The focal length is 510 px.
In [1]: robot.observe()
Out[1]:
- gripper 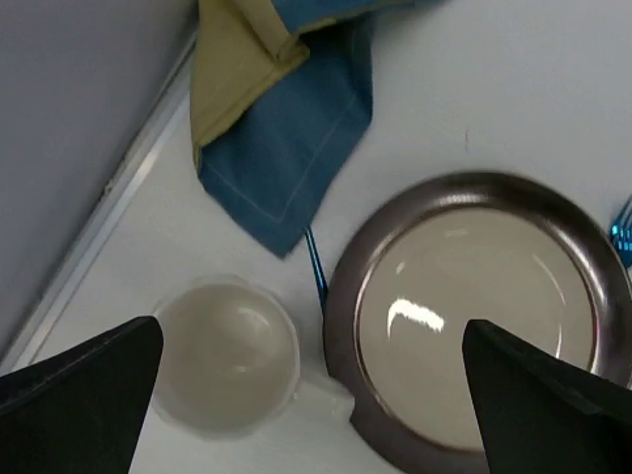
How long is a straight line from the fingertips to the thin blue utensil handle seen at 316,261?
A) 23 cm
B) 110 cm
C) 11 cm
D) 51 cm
A

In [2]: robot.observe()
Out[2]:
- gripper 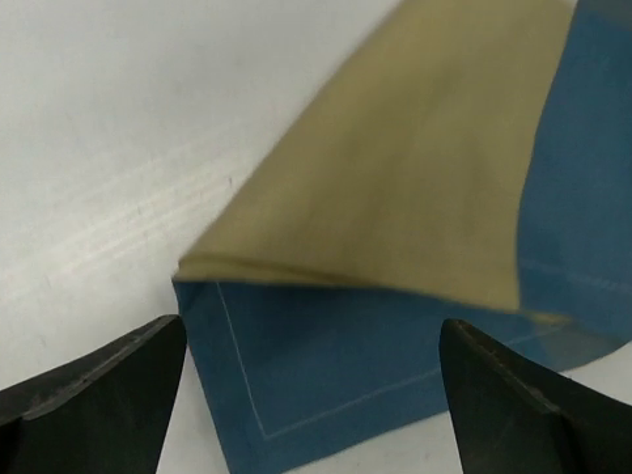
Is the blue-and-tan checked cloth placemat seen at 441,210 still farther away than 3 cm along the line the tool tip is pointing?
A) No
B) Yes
B

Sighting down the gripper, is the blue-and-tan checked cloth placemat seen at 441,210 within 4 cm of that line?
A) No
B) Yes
A

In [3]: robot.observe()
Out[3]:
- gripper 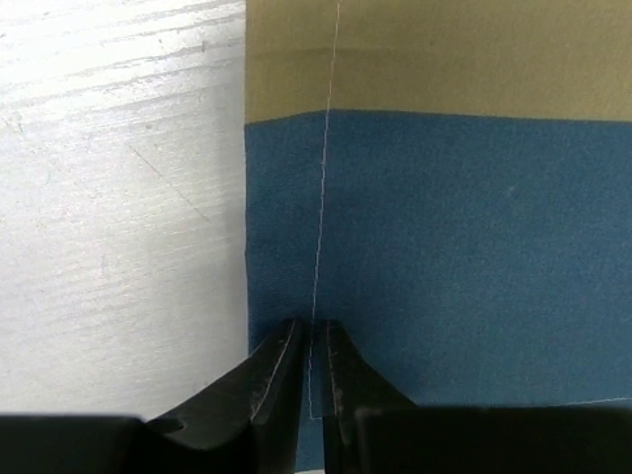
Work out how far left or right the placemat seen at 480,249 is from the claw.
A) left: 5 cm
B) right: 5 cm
B

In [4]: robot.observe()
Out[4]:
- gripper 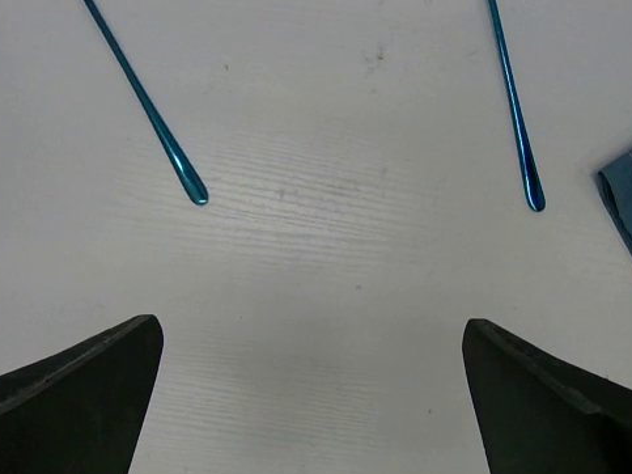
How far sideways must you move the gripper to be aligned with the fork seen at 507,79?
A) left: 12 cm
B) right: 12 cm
B

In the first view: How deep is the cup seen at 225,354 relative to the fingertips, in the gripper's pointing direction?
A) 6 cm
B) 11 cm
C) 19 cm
A

